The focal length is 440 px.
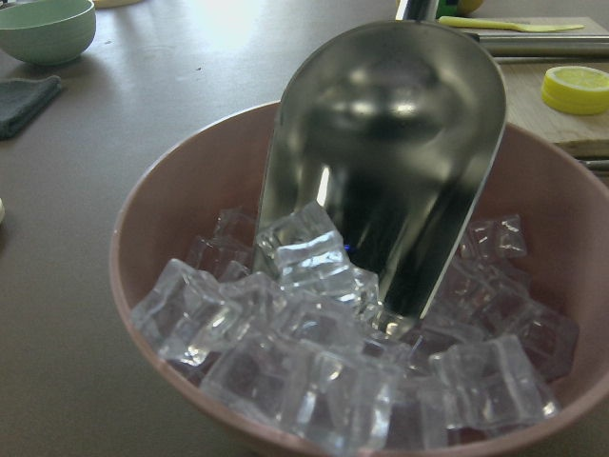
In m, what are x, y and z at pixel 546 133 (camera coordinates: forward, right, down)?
(0.368, 0.201, -0.081)

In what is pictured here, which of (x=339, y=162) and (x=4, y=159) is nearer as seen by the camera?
(x=339, y=162)

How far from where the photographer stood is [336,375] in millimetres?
137

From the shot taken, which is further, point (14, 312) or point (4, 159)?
point (4, 159)

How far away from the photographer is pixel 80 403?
0.224 metres

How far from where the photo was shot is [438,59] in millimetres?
193

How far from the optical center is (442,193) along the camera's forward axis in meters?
0.190

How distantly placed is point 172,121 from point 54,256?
196mm

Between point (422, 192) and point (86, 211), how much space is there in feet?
0.870

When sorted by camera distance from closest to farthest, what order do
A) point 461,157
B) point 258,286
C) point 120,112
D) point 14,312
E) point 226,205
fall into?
point 258,286, point 461,157, point 226,205, point 14,312, point 120,112

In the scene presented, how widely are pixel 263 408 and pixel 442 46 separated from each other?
0.163 meters

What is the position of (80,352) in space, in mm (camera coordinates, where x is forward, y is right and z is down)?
(246, -125, 68)

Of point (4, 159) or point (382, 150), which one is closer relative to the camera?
point (382, 150)

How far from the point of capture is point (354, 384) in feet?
0.443

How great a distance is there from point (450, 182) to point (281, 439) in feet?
0.405

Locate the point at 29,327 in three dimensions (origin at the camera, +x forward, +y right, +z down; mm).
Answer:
(260, -162, 57)

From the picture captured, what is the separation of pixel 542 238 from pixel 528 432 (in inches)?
4.42

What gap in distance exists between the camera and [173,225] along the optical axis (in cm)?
21.4

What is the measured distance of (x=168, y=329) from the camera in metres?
0.151

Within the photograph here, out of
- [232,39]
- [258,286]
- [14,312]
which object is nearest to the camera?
[258,286]

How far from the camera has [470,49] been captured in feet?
0.617

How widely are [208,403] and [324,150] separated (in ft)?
0.395

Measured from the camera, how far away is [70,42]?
55.2 cm
